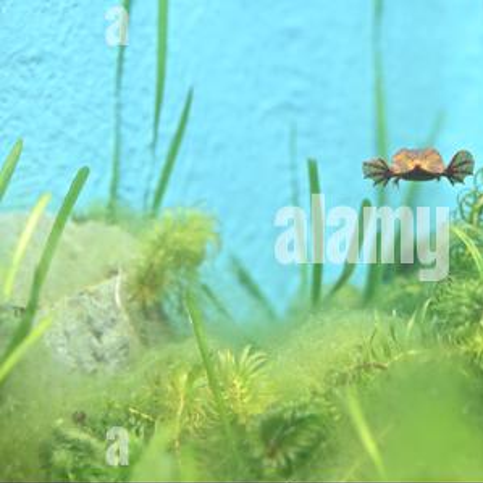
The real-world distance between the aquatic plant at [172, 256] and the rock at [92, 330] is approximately 7.5 centimetres.
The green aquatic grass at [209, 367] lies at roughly 67.2 centimetres from the camera.
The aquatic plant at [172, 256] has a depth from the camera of 83.1 centimetres.
